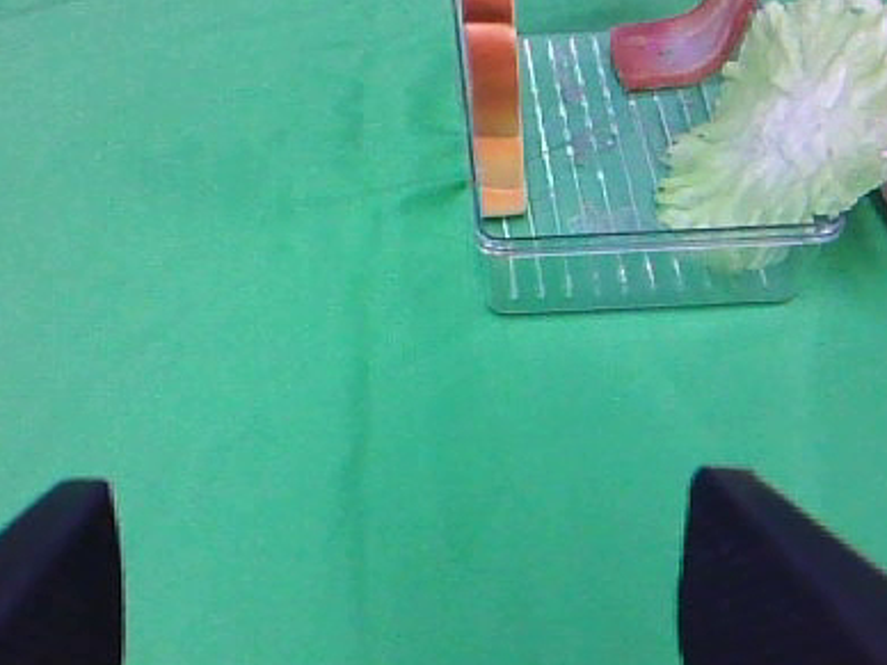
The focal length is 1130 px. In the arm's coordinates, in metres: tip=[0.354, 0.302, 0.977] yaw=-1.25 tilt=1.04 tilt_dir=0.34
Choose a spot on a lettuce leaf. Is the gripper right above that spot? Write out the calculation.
Lettuce leaf: at (803, 115)
Spot straight below the gripper: below the image
Offset right in the image ≈ 0.156 m
Offset up in the image ≈ 0.266 m
Image right, in the arm's axes = (cos(yaw), sin(yaw)) = (cos(-1.25), sin(-1.25)) = (0.315, -0.949)
Image up, in the arm's axes = (-sin(yaw), cos(yaw)) = (0.949, 0.315)
Move = offset right × image right + offset up × image up = 0.156 × (0.315, -0.949) + 0.266 × (0.949, 0.315) = (0.302, -0.064) m
Goal = tip + move = (0.354, 0.302) + (0.302, -0.064) = (0.656, 0.238) m
Length of the move = √(0.302² + (-0.064)²) = 0.309 m
Lined up (within 0.02 m)? 0.309 ≥ 0.02, so no
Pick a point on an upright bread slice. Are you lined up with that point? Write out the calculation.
Upright bread slice: at (483, 10)
Spot straight below the gripper: below the image
Offset right in the image ≈ 0.029 m
Offset up in the image ≈ 0.269 m
Image right, in the arm's axes = (cos(yaw), sin(yaw)) = (cos(-1.25), sin(-1.25)) = (0.315, -0.949)
Image up, in the arm's axes = (-sin(yaw), cos(yaw)) = (0.949, 0.315)
Move = offset right × image right + offset up × image up = 0.029 × (0.315, -0.949) + 0.269 × (0.949, 0.315) = (0.264, 0.057) m
Goal = tip + move = (0.354, 0.302) + (0.264, 0.057) = (0.618, 0.359) m
Length of the move = √(0.264² + 0.057²) = 0.270 m
Lined up (within 0.02 m)? 0.270 ≥ 0.02, so no
